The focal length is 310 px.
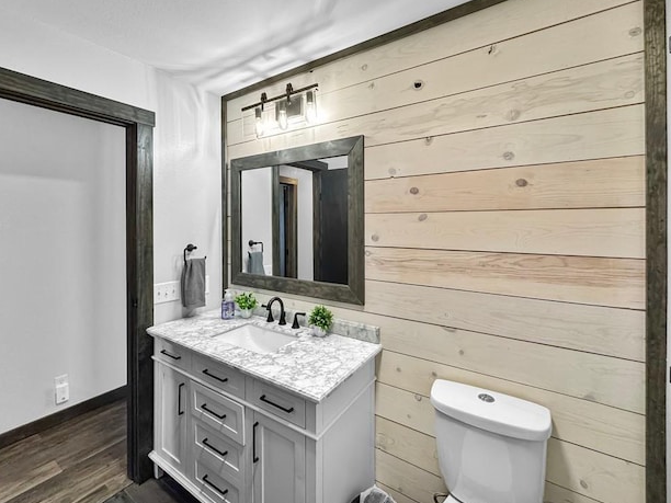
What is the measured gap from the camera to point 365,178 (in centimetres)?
166

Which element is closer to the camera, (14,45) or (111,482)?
(14,45)

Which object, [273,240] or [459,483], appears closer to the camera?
[459,483]

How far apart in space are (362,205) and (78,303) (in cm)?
237

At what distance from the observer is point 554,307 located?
4.02 feet

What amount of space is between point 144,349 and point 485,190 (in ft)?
6.70

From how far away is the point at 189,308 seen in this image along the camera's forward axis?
2.10m

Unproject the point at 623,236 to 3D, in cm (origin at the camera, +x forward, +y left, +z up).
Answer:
(110, -100, 5)

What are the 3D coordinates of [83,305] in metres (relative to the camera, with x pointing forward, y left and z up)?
(2.47, 1.99, -0.42)

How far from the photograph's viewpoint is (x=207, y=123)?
222 cm

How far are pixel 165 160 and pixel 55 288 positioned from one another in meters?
1.34

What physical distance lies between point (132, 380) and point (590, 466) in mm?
2253

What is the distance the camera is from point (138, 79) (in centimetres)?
186

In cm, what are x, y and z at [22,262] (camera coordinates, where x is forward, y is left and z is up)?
(214, 215, -7)

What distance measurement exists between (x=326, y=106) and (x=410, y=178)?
683 millimetres

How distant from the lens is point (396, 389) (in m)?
1.59

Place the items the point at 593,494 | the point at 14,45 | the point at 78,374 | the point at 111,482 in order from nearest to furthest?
1. the point at 593,494
2. the point at 14,45
3. the point at 111,482
4. the point at 78,374

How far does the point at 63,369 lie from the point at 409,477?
8.38 feet

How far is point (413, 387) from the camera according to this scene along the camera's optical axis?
1.54 m

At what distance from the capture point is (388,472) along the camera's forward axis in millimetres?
1624

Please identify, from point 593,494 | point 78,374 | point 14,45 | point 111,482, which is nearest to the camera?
point 593,494

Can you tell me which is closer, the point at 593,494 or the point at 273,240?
the point at 593,494

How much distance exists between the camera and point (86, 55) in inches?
64.8
